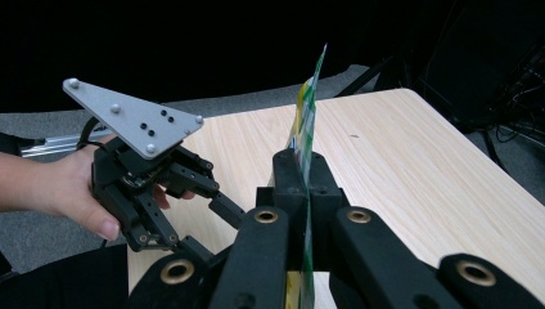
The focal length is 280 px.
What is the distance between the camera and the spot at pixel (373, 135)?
50.6 cm
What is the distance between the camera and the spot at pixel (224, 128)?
48.3 cm
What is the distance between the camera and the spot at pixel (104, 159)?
21.7 cm
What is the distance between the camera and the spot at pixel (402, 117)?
55.2 cm
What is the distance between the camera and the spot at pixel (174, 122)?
22.2 cm
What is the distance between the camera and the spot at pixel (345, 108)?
55.3 cm
